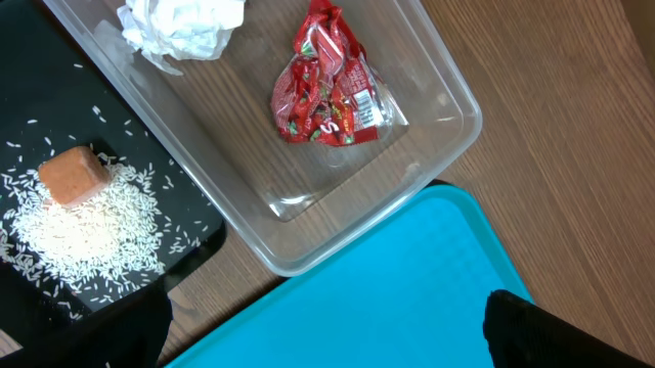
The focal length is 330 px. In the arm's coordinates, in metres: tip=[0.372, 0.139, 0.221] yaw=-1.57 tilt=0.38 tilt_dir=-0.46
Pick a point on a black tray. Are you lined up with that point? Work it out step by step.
Black tray: pixel (53, 91)
Going straight down, the gripper lands at: (285, 193)
Error right in the image ≈ -0.190 m
Error up in the image ≈ 0.088 m
Image right, in the arm's axes = (cos(yaw), sin(yaw)) = (cos(-1.57), sin(-1.57)) = (0.001, -1.000)
Image up, in the arm's axes = (-sin(yaw), cos(yaw)) = (1.000, 0.001)
Move = error right × image right + error up × image up = -0.190 × (0.001, -1.000) + 0.088 × (1.000, 0.001) = (0.088, 0.190) m
Goal = tip + move = (0.372, 0.139) + (0.088, 0.190) = (0.460, 0.329) m
Distance to move = √(0.088² + 0.190²) = 0.209 m
Lined up (within 0.02 m)? 0.209 ≥ 0.02, so no
